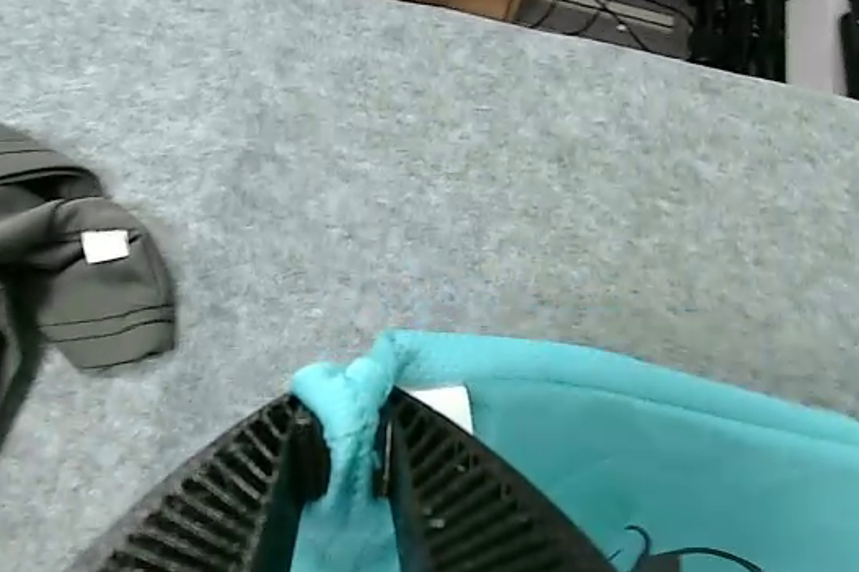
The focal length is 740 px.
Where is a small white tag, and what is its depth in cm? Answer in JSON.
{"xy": [105, 245], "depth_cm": 27.8}
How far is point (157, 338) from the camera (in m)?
0.289
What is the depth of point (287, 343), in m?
0.303
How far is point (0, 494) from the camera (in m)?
0.275
